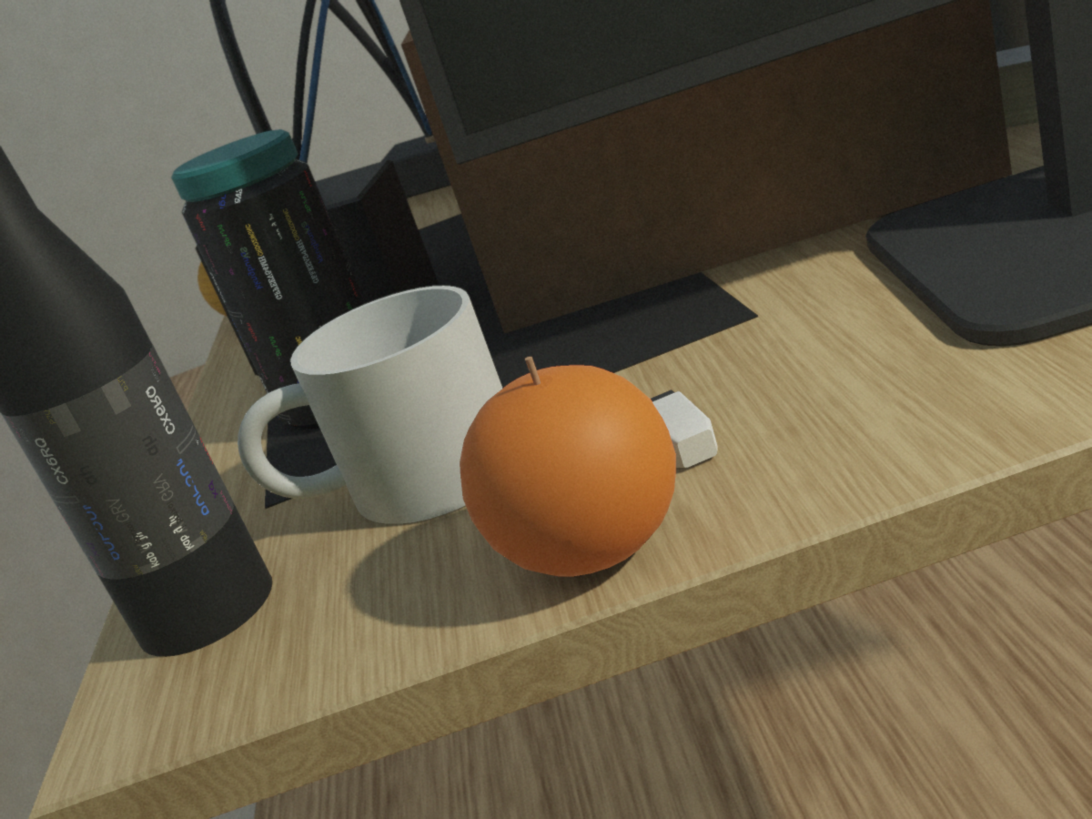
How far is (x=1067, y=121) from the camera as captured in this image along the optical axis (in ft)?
1.658

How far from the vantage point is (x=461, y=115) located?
48.2cm

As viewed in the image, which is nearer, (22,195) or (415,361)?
(22,195)

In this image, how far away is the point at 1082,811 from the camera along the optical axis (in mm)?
1019

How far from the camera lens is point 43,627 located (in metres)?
1.024

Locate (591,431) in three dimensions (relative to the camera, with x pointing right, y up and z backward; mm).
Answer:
(15, -7, -370)

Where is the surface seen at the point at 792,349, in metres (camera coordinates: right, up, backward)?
(0.115, 0.028, -0.516)

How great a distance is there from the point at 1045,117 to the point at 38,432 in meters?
0.461

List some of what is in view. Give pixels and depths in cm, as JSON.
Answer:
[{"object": "plug", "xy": [686, 429], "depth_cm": 44.7}, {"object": "jar", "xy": [267, 250], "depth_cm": 55.6}]

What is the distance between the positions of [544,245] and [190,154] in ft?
8.069

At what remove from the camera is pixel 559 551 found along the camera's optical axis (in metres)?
0.377

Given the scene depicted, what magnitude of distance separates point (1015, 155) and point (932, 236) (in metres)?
0.137

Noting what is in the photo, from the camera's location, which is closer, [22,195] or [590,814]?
[22,195]

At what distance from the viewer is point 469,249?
0.820 meters

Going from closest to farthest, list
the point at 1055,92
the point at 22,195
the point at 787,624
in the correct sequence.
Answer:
1. the point at 22,195
2. the point at 1055,92
3. the point at 787,624

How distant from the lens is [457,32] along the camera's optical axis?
0.467 metres

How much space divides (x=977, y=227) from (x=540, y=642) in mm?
321

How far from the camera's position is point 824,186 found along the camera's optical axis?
2.026 feet
